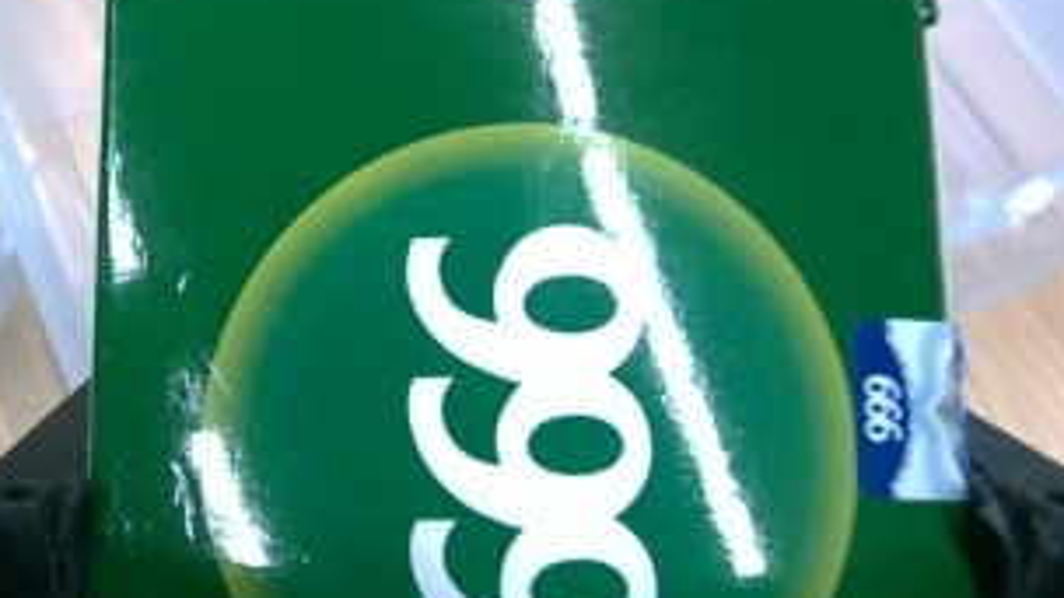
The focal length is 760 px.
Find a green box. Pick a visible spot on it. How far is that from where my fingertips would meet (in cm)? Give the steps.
Where the fingertips would meet: pixel (482, 383), depth ≈ 11.2 cm
Green box: pixel (519, 225), depth ≈ 6.9 cm
Forward = object depth - fingertip depth = 6.9 - 11.2 = -4.3 cm
Right of the fingertips ≈ 0.0 cm
Down from the fingertips ≈ -1.7 cm
Straight-line distance = √(forward² + right² + down²) = √((-4.3)² + 0.0² + (-1.7)²) = 4.6 cm
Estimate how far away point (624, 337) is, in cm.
6.8
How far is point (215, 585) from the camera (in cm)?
6.7
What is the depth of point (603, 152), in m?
0.069
